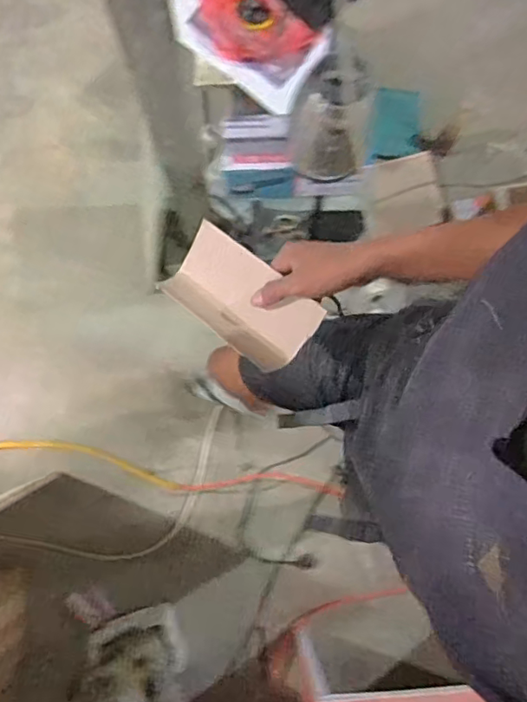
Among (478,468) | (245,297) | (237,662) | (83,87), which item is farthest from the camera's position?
(83,87)

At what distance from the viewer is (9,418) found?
62.00 inches

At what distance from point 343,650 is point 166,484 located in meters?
0.68

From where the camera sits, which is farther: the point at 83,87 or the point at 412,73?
the point at 83,87

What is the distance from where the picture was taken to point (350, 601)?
62.56 inches

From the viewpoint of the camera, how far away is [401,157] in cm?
166.7

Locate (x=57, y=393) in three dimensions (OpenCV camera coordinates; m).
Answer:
(-0.590, 0.120, 1.553)

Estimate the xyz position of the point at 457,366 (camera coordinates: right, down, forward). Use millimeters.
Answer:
(129, 10, 362)

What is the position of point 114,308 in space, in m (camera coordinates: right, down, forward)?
(-0.446, -0.129, 1.625)

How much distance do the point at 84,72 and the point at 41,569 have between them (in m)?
1.52

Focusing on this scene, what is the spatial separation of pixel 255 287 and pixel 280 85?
874 mm

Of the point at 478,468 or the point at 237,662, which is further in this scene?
the point at 237,662

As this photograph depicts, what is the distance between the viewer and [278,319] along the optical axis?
1.972 ft

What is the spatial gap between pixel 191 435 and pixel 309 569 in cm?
51.5

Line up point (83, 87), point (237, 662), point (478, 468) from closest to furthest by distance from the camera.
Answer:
point (478, 468) < point (237, 662) < point (83, 87)

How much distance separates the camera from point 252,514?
156.6cm

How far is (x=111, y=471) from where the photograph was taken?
1.54 m

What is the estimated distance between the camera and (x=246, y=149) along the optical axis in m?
1.07

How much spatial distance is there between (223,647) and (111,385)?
804 mm

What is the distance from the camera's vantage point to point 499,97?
1.62 meters

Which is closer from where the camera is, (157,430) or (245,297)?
(245,297)

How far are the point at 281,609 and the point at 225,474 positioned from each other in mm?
419

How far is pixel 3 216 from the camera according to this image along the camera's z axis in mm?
1733
